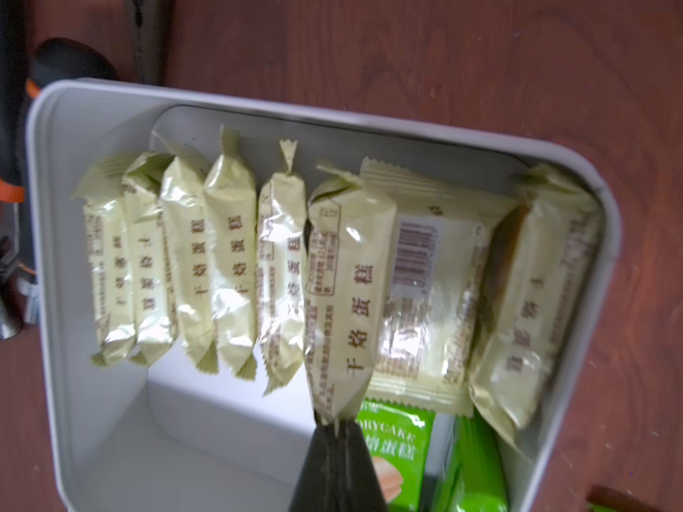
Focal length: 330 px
The spot at 433,399 is at a depth of 12.6 cm.
Looking through the camera, the spot at 416,293 is about 11.3 cm away.
The straight-line distance between the spot at 220,289 and the spot at 416,293 is 7.1 cm.
In this image, the depth of the spot at 455,285 is roughly 11.1 cm.
The depth at the spot at 220,289 is 12.4 cm.
